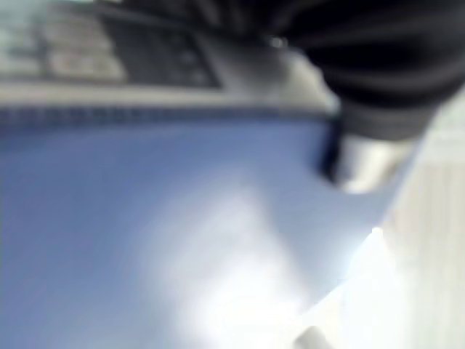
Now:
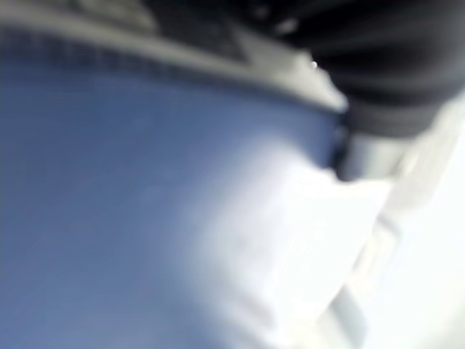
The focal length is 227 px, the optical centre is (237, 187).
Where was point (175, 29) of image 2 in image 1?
moved
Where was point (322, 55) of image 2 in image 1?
on the gripper
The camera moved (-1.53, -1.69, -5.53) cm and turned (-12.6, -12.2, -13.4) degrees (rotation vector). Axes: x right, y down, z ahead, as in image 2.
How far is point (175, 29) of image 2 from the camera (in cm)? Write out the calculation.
In image 1: it moved, so can't triangulate
Depth by eye ≈ 6.0 cm
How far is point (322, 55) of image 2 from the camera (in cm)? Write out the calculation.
In image 1: it moves with the camera, so can't triangulate
Depth by eye ≈ 6.9 cm
